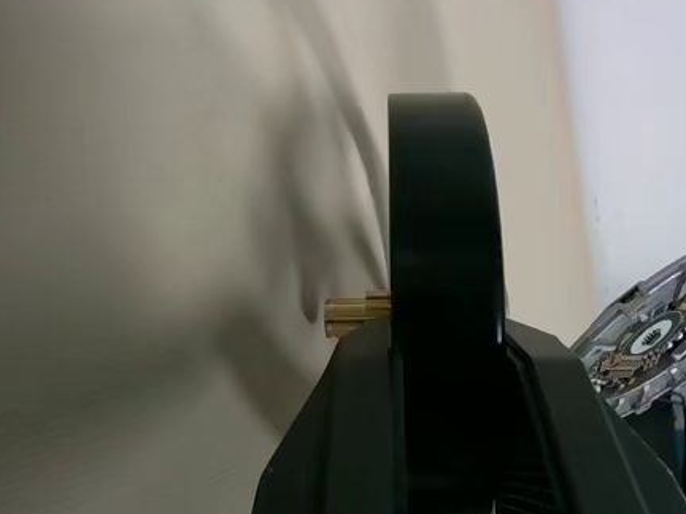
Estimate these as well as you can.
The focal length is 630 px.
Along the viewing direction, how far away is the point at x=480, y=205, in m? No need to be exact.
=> approx. 0.08 metres
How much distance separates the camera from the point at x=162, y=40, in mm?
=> approx. 97 millimetres
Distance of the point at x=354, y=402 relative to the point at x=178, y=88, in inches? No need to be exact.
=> approx. 2 inches
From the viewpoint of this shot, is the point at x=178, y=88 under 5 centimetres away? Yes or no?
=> no
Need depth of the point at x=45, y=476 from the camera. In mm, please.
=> approx. 75 millimetres
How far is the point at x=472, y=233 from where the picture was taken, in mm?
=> approx. 79 millimetres
